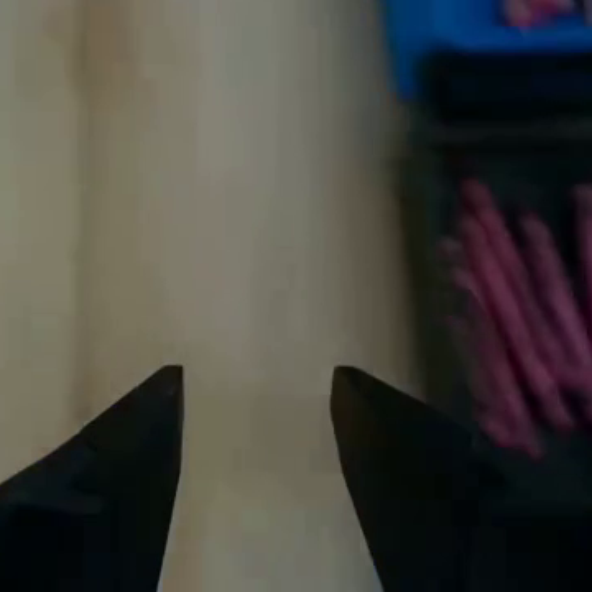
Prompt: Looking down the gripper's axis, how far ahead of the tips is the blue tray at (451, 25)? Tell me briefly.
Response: Approximately 75 mm.

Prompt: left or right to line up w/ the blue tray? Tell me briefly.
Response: The blue tray? right.

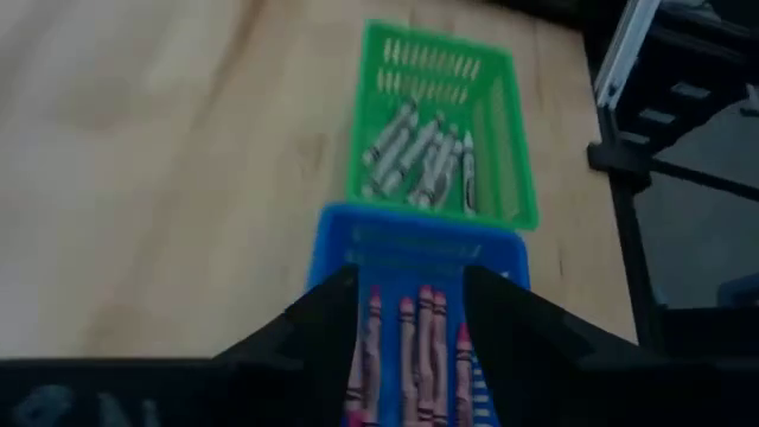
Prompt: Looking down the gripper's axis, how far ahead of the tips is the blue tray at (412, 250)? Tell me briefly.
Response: Approximately 106 mm.

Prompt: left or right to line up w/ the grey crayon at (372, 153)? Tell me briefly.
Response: The grey crayon at (372, 153)? left.

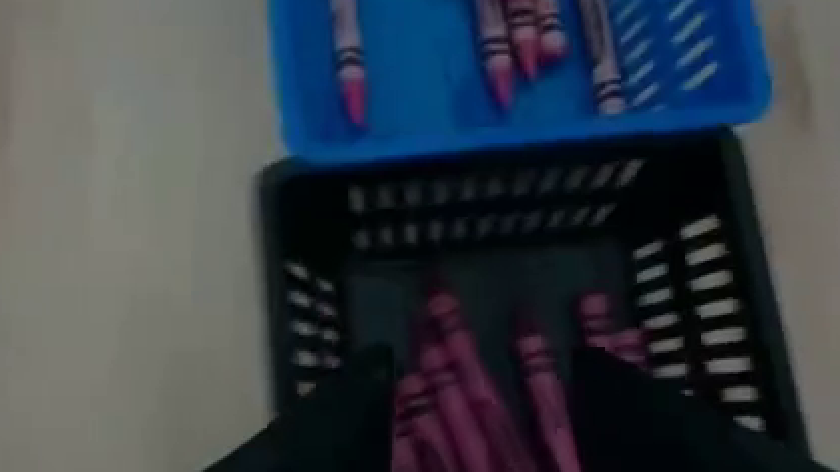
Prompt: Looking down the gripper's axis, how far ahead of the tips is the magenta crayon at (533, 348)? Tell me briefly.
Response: Approximately 72 mm.

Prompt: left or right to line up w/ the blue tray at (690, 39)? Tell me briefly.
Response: The blue tray? right.

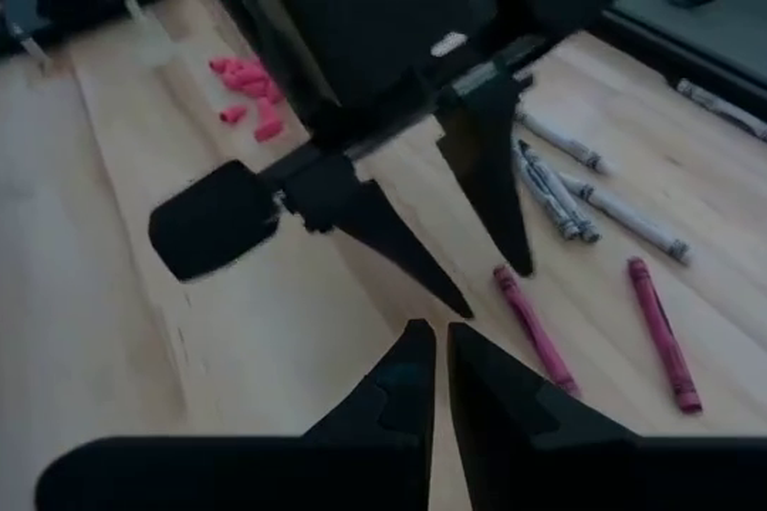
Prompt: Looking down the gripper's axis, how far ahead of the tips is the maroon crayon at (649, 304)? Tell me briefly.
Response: Approximately 116 mm.

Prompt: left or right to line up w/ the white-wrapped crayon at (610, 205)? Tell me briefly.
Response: The white-wrapped crayon at (610, 205)? right.

